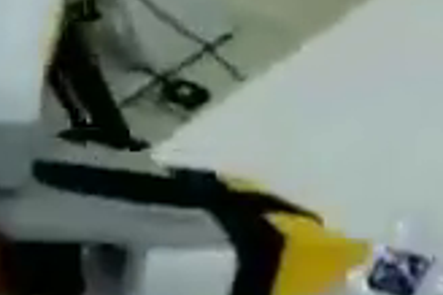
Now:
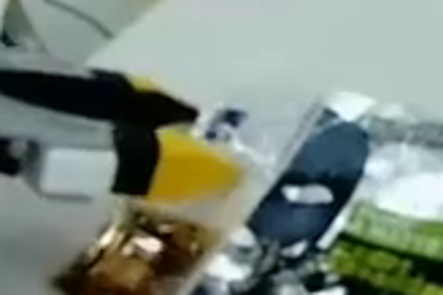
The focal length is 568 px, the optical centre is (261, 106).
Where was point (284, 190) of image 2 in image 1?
out of view
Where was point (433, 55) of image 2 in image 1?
out of view
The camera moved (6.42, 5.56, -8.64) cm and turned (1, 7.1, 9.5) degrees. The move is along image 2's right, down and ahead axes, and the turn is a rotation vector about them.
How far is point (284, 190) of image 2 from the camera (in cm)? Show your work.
In image 1: out of view, so can't triangulate
Estimated depth ≈ 25.4 cm
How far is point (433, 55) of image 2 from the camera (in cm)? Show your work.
In image 1: out of view, so can't triangulate
Estimated depth ≈ 30.1 cm
